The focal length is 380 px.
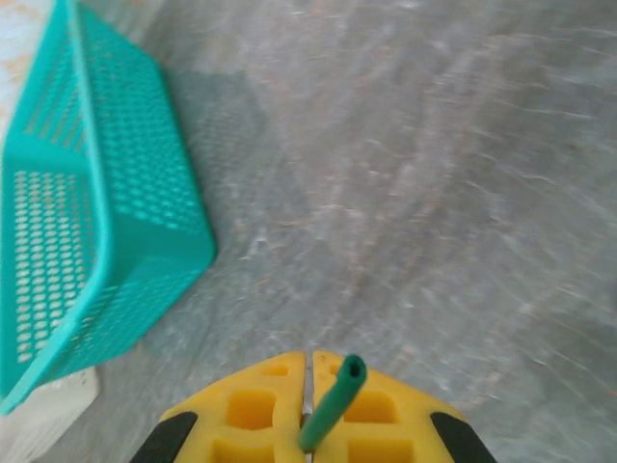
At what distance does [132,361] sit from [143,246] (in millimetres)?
216

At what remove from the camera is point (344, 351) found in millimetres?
224

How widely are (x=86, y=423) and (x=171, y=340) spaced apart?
222 millimetres

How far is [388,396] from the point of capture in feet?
0.229

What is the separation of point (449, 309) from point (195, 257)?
0.194 metres

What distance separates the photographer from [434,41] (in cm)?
21.1

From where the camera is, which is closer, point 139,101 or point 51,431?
point 139,101

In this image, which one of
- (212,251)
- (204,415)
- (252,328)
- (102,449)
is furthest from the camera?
(102,449)

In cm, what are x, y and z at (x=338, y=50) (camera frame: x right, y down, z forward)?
(1.8, -12.2, 25.8)

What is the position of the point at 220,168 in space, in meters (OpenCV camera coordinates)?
(-0.081, -0.053, 0.333)

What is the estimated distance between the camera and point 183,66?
405mm

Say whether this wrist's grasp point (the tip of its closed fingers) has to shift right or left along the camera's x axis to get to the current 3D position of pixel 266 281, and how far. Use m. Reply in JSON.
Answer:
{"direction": "left", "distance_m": 0.034}

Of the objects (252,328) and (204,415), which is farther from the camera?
(252,328)

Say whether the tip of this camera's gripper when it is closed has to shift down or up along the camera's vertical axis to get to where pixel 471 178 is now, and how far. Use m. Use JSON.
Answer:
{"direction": "up", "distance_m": 0.060}

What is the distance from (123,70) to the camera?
349 millimetres

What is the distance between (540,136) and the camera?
0.557 ft

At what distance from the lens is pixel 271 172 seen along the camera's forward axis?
28.8 cm

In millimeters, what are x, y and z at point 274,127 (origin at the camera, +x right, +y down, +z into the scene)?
(-30, -78, 292)

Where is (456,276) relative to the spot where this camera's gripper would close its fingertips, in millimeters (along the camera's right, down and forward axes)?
(71, -11, 93)

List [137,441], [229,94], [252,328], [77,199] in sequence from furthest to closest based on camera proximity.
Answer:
[77,199] → [137,441] → [229,94] → [252,328]

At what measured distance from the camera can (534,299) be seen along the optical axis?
6.42 inches

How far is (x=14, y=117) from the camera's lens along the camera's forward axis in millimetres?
458

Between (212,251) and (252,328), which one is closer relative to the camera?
(252,328)

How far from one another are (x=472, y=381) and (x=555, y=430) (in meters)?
0.035

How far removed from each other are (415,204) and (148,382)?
319mm

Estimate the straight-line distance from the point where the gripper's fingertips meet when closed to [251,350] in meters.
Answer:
0.198

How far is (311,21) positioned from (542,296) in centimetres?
24.0
